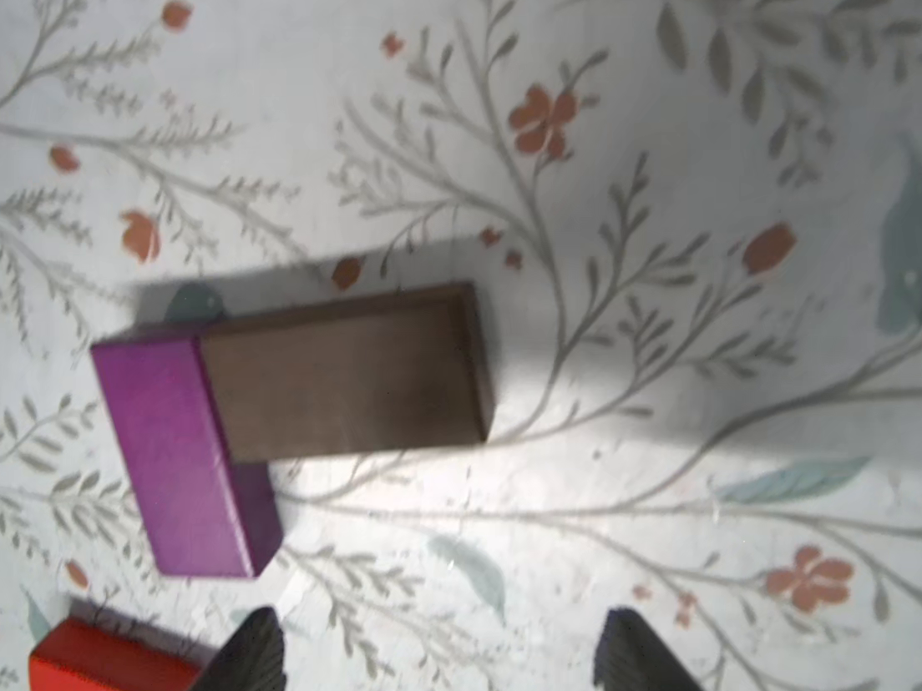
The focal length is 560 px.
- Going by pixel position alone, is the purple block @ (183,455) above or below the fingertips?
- above
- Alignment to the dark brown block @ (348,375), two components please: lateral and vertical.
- 22 millimeters left; 27 millimeters up
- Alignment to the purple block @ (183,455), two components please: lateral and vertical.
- 63 millimeters left; 4 millimeters up
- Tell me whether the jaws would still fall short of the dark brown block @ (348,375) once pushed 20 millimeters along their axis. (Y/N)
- Y
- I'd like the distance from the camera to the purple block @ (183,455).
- 130 millimeters
